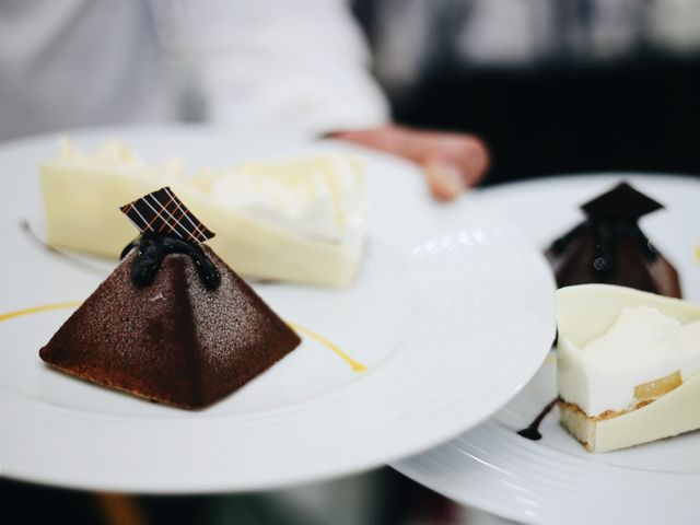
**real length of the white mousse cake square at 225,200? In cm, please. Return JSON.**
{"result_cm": 11}

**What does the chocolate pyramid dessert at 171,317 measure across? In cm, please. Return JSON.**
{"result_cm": 6}

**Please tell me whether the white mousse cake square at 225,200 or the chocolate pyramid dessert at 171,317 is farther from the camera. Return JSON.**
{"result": "white mousse cake square"}

